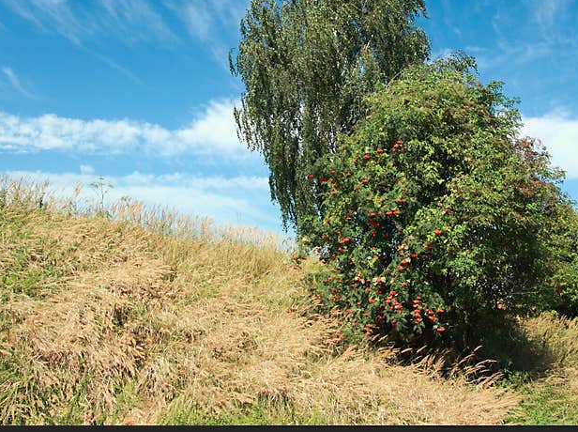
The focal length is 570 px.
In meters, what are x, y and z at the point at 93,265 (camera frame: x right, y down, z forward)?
(-2.94, 0.73, 8.99)

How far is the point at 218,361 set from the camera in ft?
24.5

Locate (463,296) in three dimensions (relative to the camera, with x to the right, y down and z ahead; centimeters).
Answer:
(282, 130, 917)

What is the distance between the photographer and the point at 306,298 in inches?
393

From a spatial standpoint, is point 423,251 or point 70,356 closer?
point 70,356

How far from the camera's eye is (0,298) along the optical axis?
7695mm

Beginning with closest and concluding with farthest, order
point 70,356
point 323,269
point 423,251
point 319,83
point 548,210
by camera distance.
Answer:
point 70,356 < point 423,251 < point 323,269 < point 548,210 < point 319,83

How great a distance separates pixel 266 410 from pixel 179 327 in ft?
5.85

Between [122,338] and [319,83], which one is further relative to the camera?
[319,83]

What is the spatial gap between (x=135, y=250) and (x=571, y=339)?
1046 centimetres

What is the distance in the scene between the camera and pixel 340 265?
9581mm

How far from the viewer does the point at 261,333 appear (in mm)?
8390

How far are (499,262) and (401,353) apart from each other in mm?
2303

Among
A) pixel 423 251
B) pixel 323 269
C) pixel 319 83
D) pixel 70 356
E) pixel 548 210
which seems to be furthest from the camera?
pixel 319 83

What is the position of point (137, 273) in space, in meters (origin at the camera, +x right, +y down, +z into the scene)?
(-2.23, 0.84, 8.76)

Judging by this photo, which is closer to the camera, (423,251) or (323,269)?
(423,251)

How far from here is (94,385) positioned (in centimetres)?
688

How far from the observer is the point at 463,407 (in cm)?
752

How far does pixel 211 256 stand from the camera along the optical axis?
1093 cm

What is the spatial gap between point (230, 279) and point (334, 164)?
108 inches

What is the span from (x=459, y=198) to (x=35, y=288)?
20.5 feet

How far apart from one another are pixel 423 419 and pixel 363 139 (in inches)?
187

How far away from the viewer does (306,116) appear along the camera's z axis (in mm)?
18405
